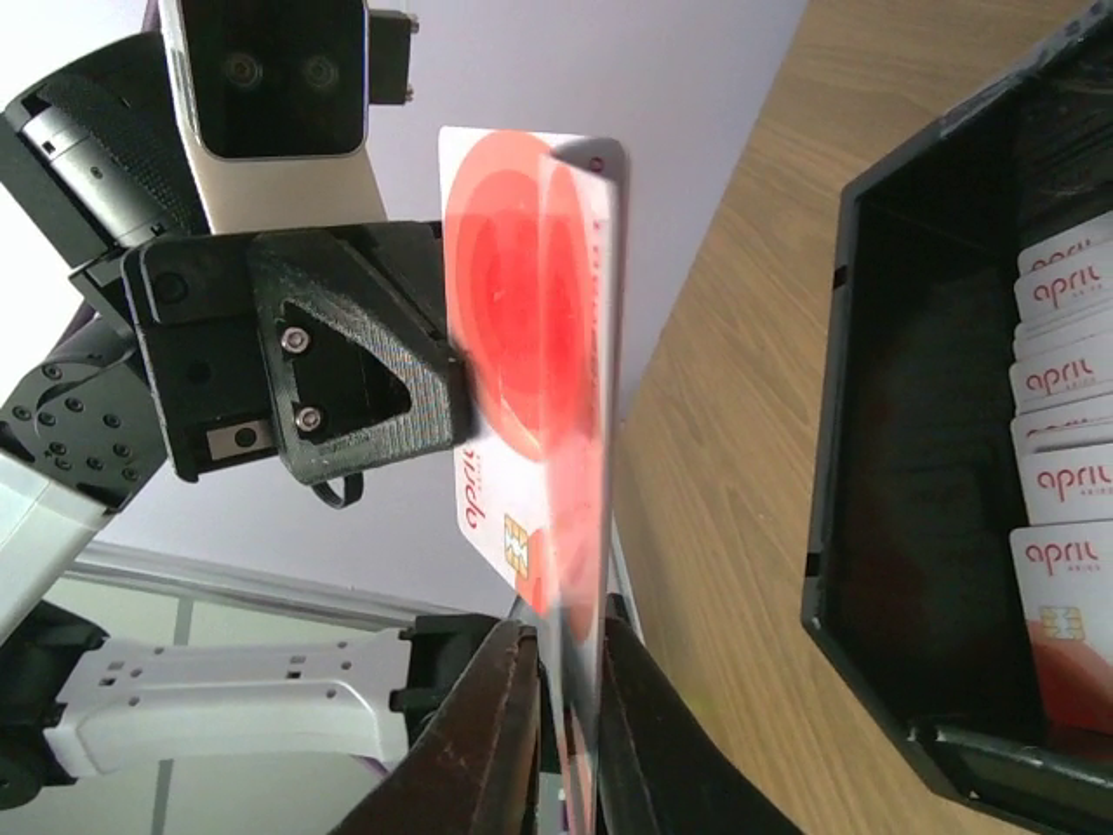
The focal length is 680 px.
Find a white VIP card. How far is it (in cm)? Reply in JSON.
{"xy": [1065, 482], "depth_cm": 18.7}
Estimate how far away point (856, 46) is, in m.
0.390
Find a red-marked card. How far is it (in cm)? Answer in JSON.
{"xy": [508, 251], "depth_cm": 10.3}
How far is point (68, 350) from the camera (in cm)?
26.0
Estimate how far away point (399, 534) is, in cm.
76.1
